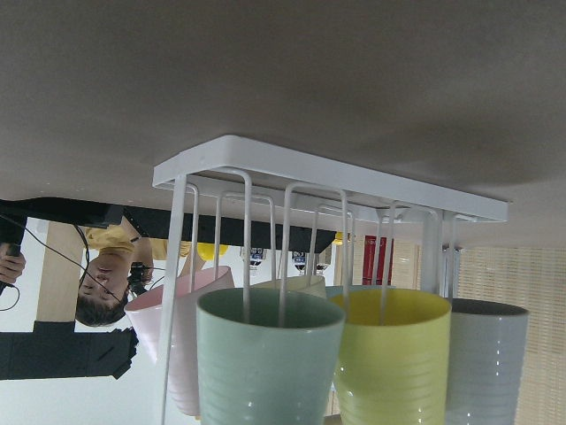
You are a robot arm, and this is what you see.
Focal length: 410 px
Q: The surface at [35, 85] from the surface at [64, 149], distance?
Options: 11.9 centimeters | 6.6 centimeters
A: 11.9 centimeters
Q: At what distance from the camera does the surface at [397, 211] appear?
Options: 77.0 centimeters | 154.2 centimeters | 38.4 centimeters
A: 38.4 centimeters
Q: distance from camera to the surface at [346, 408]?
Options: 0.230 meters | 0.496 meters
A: 0.230 meters
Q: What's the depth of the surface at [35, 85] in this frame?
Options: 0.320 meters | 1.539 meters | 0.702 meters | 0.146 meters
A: 0.146 meters
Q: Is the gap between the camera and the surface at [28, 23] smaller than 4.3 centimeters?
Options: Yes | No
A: No
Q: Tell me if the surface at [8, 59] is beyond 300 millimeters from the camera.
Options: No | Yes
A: No
